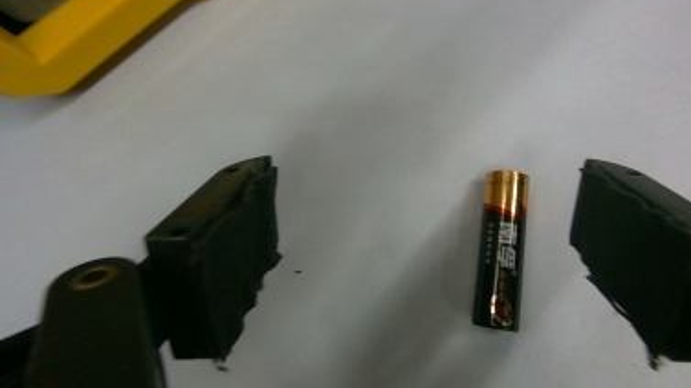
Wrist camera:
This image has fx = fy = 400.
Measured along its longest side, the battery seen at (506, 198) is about 4.9 cm.
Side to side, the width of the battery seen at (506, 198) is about 1.3 cm.
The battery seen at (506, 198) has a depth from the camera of 12.7 cm.
